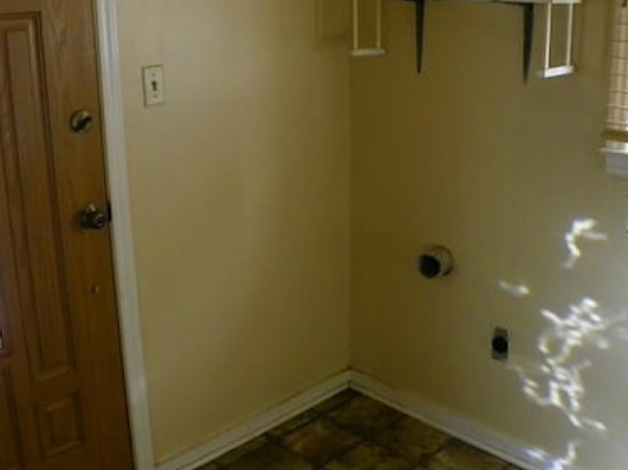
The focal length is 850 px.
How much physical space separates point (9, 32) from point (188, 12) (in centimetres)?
54

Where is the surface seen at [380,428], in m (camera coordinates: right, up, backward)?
(0.23, -0.67, -2.95)

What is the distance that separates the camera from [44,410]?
2.37 metres

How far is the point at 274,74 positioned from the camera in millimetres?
2667

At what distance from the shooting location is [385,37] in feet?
8.96

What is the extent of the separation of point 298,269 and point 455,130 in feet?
2.46

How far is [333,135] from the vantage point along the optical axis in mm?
2907

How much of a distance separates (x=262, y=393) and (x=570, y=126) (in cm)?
138

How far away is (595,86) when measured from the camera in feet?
7.34

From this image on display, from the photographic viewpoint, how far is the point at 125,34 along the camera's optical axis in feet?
7.45

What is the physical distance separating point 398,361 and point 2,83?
5.49ft

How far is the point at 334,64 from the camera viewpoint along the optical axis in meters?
2.84

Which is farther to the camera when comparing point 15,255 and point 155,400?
point 155,400

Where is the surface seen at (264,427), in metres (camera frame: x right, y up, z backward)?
(-0.17, -0.66, -2.96)

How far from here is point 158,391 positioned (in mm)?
2628

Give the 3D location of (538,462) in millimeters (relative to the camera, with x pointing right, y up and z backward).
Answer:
(703, -712, -2676)

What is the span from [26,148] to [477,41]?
51.1 inches

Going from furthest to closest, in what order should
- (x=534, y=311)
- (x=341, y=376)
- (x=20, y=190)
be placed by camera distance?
(x=341, y=376)
(x=534, y=311)
(x=20, y=190)

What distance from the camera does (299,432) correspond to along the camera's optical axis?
9.67 feet

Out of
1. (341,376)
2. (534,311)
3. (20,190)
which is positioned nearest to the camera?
(20,190)

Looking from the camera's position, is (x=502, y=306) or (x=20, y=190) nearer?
(x=20, y=190)

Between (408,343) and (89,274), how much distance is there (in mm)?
1179
